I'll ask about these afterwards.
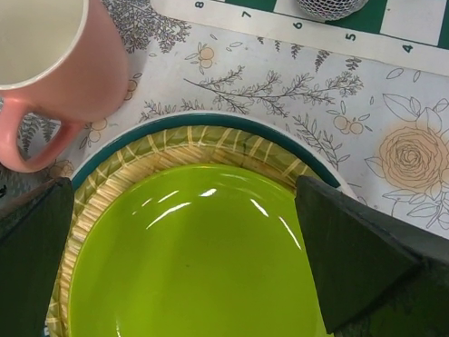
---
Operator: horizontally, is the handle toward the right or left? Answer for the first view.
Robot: left
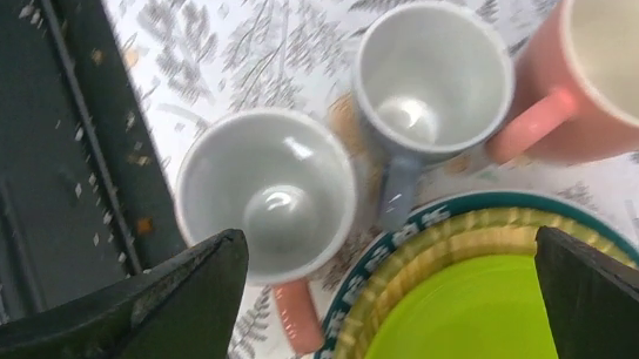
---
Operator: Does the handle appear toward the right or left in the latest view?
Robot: right
